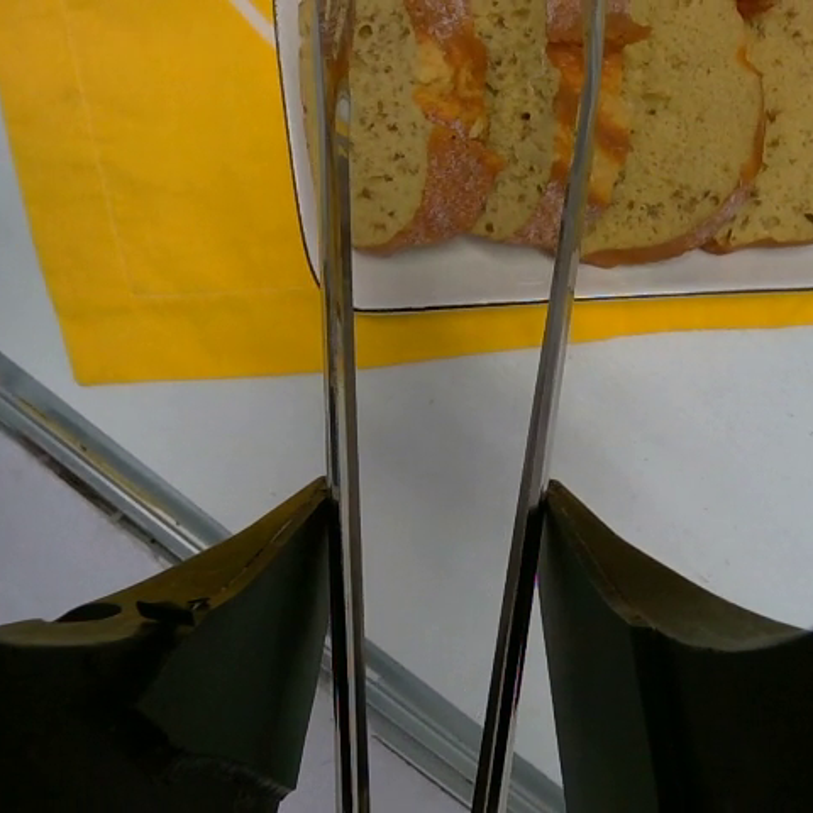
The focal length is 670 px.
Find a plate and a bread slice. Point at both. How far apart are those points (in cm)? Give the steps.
Plate: at (463, 271), depth ≈ 29.2 cm
Bread slice: at (693, 92), depth ≈ 22.8 cm
Offset in the image plane ≈ 9.4 cm
Depth offset = 29.2 − 22.8 = 6.4 cm
Straight-line distance = √(offset in the image plane² + depth offset²) = √(9.4² + 6.4²) = 11.4 cm
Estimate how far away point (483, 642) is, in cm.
37.6
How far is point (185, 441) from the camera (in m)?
0.355
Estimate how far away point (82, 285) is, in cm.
33.2
